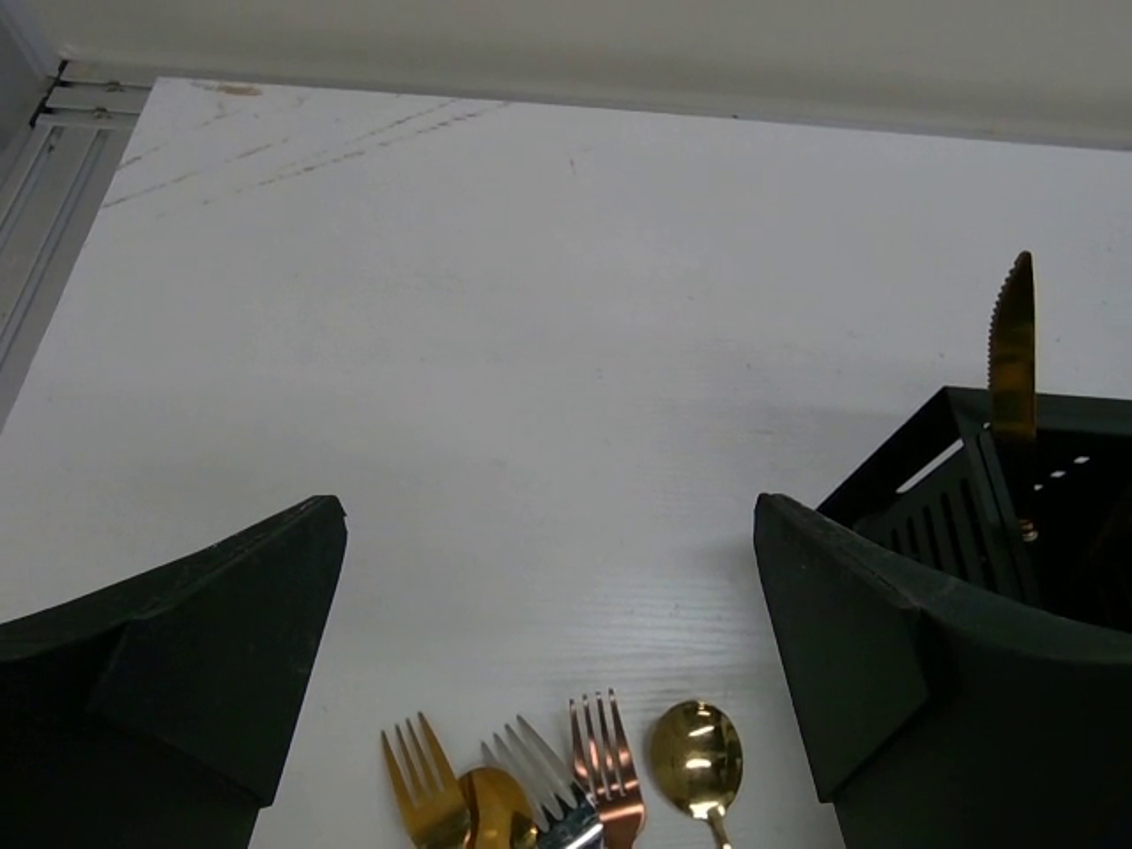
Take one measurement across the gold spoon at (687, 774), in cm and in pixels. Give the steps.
Physical size ≈ 3.7 cm
Edge pixels: (651, 774), (741, 774)
Apparent size = 741 - 651 = 90 px
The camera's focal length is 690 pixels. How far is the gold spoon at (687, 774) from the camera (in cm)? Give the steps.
Depth = focal length * physical size / apparent size = 690 * 3.7 / 90 = 28.4 cm
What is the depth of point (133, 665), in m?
0.08
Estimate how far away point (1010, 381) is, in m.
0.23
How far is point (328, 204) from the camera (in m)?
0.44
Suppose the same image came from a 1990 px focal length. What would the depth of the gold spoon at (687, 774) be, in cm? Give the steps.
Depth = focal length * physical size / apparent size = 1990 * 3.7 / 90 = 81.8 cm
